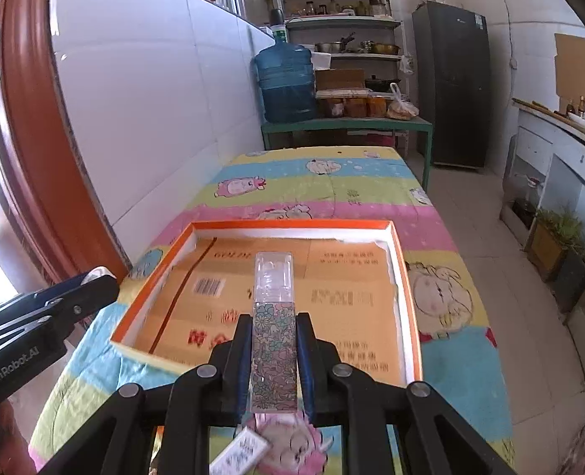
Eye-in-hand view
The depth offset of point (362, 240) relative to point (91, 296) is 23.0cm.
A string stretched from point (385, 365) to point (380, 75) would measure 244.5cm.
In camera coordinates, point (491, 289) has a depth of 84.8cm.
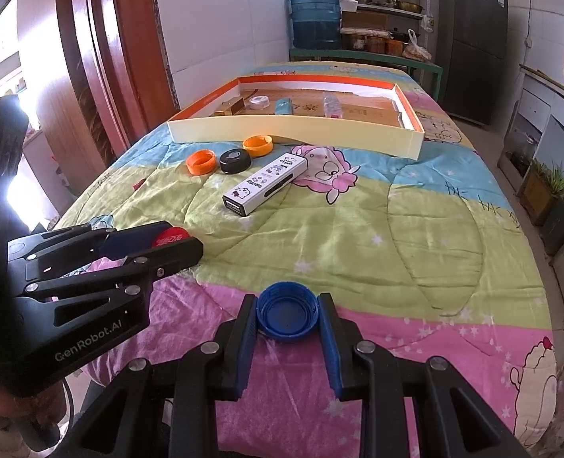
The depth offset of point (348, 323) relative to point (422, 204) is -8.1cm.
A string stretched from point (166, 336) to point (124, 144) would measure 42.6cm.
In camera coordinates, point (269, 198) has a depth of 19.0cm.
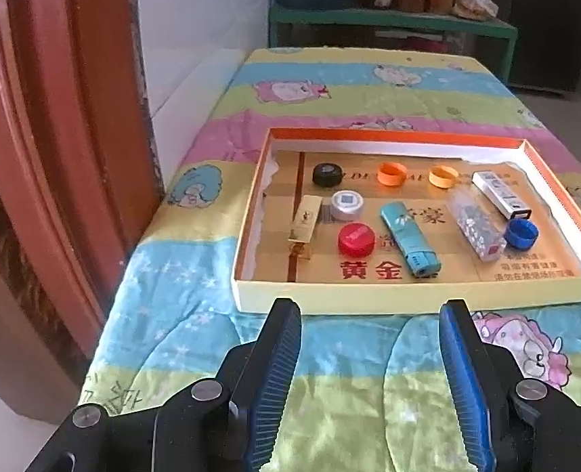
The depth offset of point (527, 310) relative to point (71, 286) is -11.1cm.
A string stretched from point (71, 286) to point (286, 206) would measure 23.8cm.
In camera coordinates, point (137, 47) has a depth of 32.4cm.
